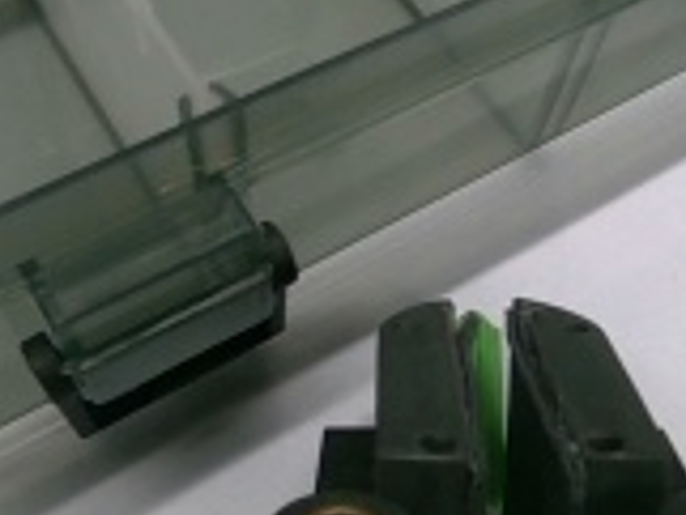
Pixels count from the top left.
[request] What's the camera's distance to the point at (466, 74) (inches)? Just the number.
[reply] 3.9
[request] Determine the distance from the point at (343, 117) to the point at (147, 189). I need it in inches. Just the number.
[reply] 0.8
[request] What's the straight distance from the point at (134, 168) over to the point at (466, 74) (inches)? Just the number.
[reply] 1.5
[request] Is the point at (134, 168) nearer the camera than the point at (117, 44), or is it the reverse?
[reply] point at (134, 168)
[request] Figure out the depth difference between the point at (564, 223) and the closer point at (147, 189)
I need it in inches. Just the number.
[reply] 1.8
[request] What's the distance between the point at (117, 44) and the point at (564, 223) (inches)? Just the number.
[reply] 2.5
